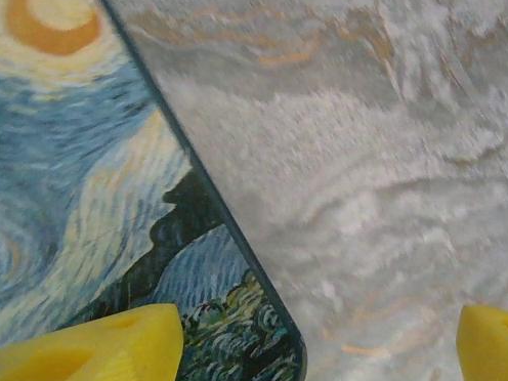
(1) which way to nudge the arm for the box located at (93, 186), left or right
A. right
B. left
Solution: B. left
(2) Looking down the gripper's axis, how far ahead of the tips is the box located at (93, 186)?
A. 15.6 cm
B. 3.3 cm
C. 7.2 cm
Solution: C. 7.2 cm
